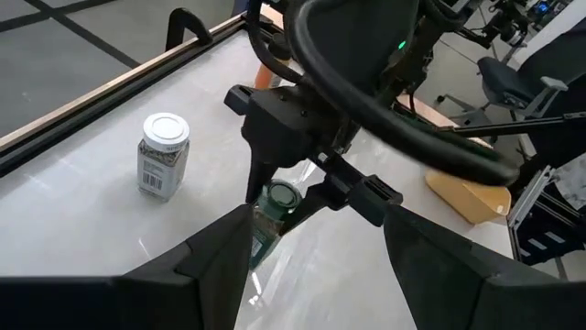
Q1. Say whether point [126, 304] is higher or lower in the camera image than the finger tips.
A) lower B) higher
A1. A

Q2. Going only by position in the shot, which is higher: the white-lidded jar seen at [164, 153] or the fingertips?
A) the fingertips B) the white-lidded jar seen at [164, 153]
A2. B

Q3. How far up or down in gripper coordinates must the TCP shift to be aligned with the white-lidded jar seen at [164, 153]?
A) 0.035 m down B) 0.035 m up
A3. A

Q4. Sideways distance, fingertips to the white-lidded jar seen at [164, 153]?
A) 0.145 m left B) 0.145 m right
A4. A

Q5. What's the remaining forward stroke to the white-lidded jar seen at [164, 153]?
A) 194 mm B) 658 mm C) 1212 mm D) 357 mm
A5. A

